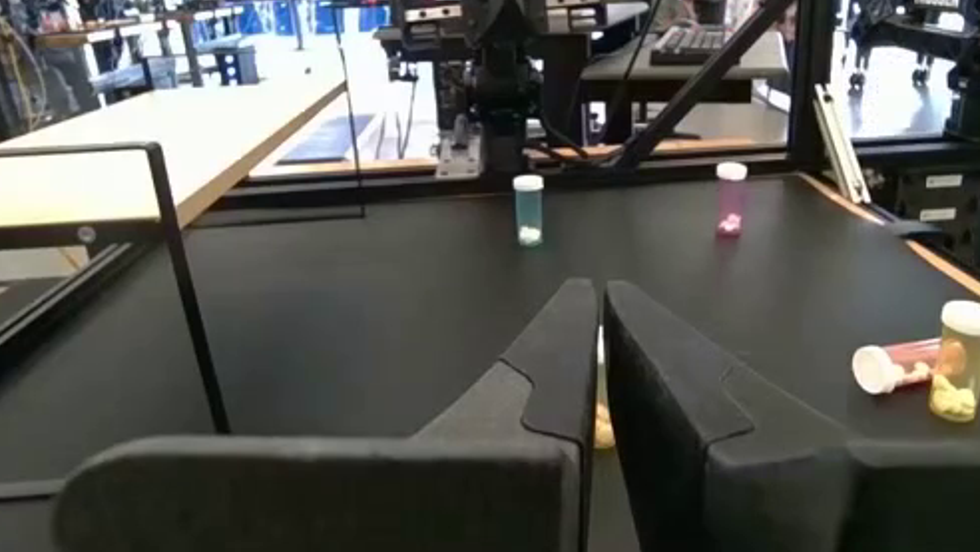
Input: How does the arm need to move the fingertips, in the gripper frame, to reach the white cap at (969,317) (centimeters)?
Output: right 22.0 cm, down 11.6 cm and forward 20.2 cm
